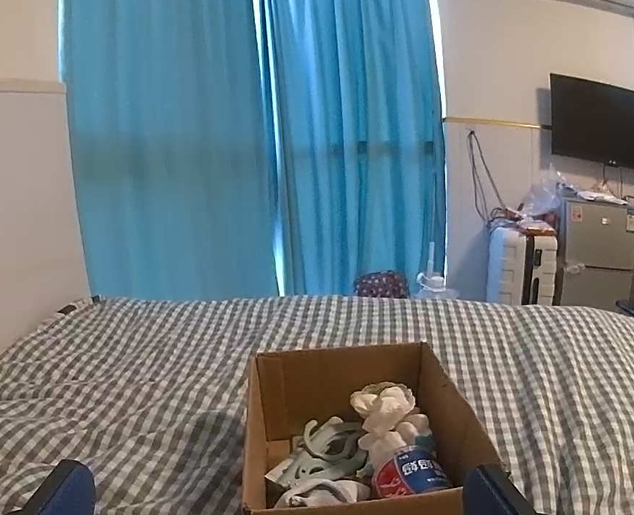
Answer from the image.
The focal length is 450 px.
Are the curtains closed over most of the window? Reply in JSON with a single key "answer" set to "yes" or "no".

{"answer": "yes"}

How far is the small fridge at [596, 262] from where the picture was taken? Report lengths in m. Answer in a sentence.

The small fridge at [596, 262] lies at roughly 1.74 m from the camera.

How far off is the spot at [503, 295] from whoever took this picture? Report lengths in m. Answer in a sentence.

The camera is separated from the spot at [503, 295] by 1.84 m.

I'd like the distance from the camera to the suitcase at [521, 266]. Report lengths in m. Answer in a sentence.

The suitcase at [521, 266] lies at roughly 1.78 m from the camera.

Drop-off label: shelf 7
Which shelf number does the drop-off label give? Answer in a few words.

Shelf 7

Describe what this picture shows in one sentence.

An open cardboard box holding assorted small items sits on a bed with a checkered cover, in a room with blue curtains, a white suitcase, a small fridge and a wall-mounted screen.

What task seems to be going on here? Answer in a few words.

Packing or unpacking a box

